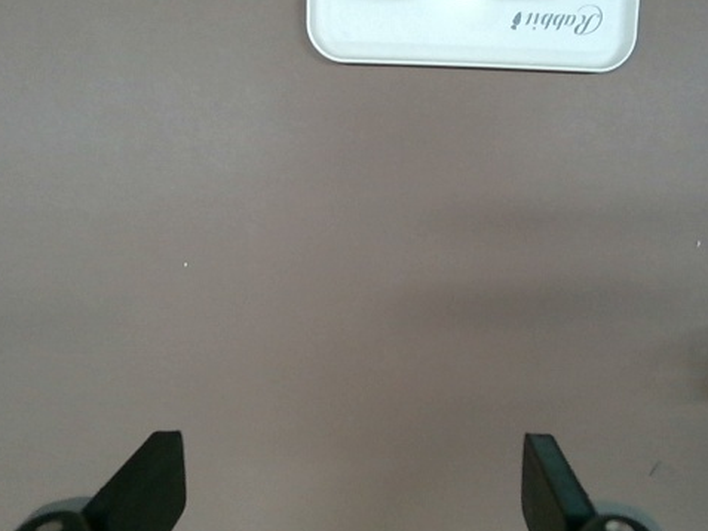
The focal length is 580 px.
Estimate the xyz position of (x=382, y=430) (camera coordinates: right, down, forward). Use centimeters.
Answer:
(3.0, 17.0, 59.5)

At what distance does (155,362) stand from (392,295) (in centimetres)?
24.3

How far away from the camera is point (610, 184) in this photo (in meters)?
0.55

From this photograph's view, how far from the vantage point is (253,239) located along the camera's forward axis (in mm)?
559

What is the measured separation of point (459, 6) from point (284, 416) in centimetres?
43.2

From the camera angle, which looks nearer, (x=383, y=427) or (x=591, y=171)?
(x=591, y=171)

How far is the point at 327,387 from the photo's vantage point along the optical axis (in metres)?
0.59

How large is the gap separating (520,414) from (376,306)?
7.54 inches

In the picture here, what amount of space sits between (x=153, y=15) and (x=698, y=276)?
587 mm

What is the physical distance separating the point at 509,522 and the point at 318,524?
8.08 inches

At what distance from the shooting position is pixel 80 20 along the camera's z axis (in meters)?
0.52

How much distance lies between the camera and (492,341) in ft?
1.90

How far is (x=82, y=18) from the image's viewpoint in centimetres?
52.2

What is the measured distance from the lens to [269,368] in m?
0.58

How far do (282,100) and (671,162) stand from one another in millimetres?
385

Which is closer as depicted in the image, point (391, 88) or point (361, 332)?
point (391, 88)

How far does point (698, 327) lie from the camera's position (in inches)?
22.80

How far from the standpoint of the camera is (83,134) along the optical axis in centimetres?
54.0

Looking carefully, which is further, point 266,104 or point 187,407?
point 187,407

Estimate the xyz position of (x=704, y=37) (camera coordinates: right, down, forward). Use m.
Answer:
(0.339, -0.220, 0.527)

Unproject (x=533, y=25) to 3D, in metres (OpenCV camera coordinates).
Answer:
(0.168, -0.225, 0.522)
